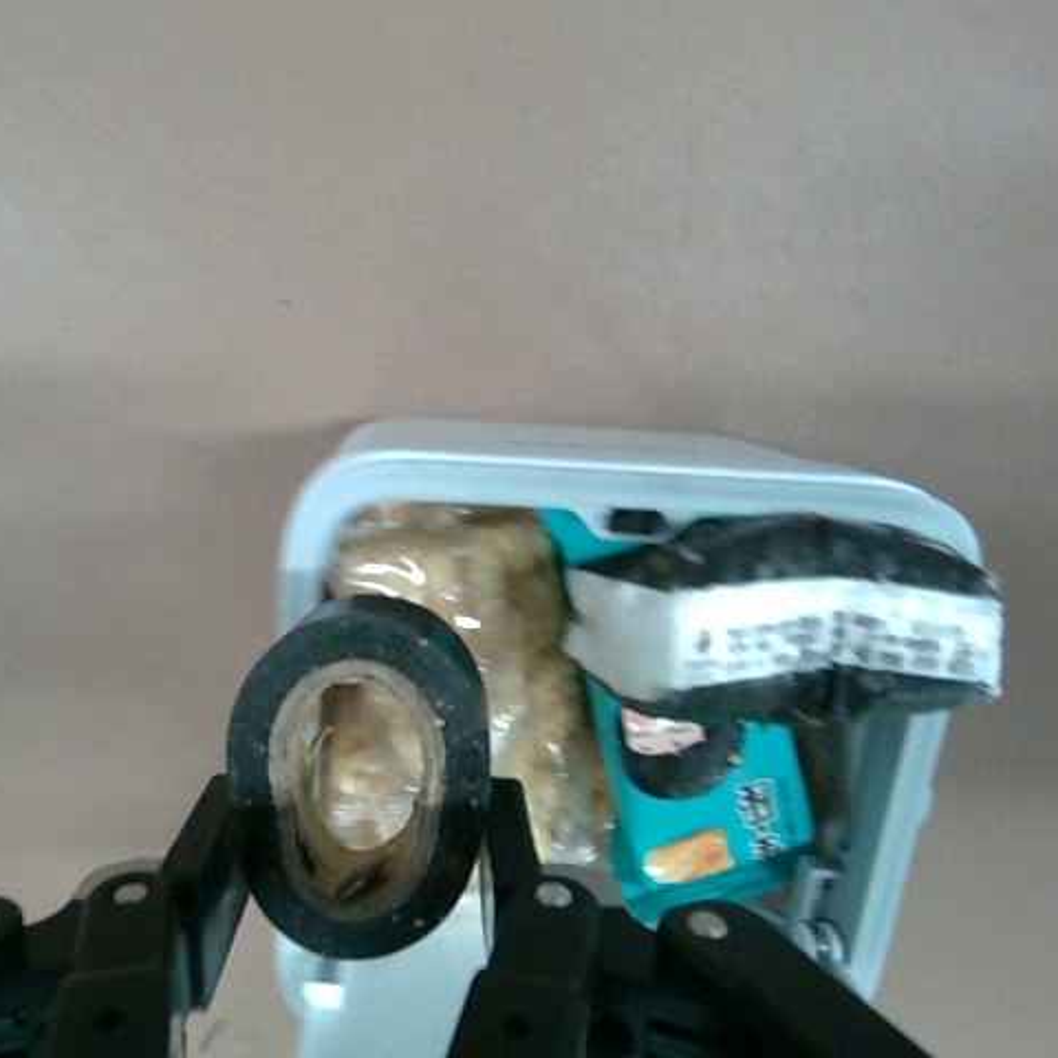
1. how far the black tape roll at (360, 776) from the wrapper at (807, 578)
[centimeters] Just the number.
10.1
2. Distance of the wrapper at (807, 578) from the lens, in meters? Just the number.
0.175
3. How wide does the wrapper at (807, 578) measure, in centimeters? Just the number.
4.3
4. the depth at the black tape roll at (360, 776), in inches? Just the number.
7.0
